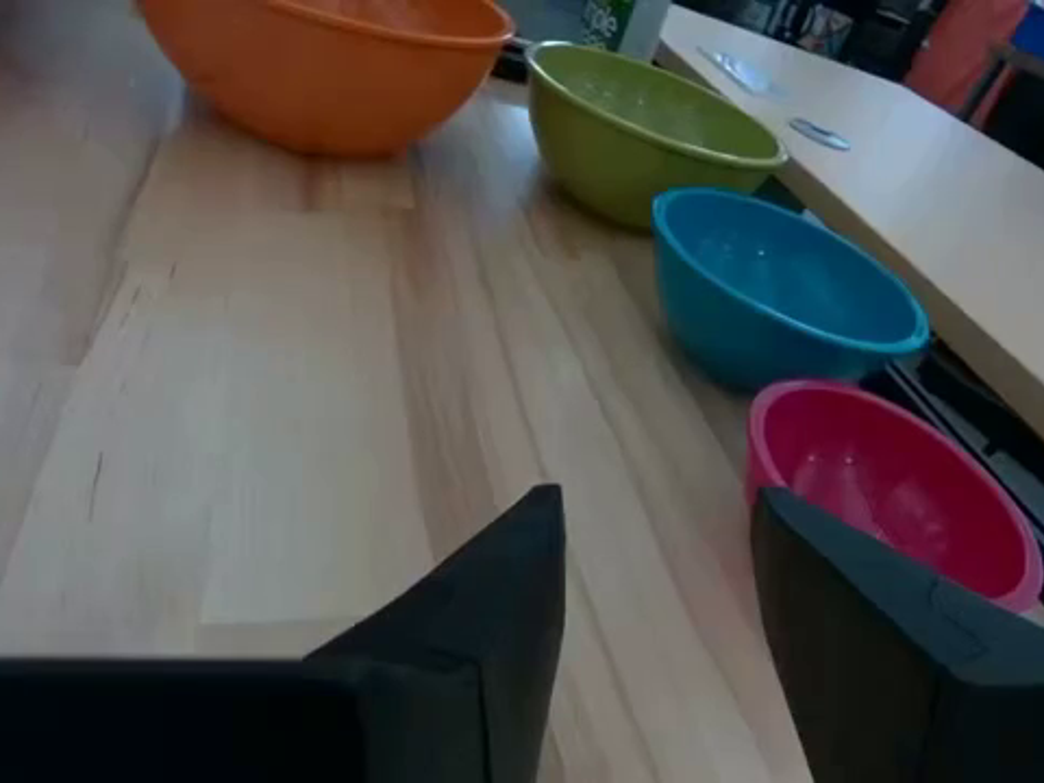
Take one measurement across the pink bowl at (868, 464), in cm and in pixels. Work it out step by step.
Actual span ≈ 11.1 cm
Edges: (750, 423), (1037, 542)
Span in the image = √((1037 − 750)² + (542 − 423)²) = 311 px
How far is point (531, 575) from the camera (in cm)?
7.7
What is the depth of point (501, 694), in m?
0.07
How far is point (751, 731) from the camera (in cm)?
21.5
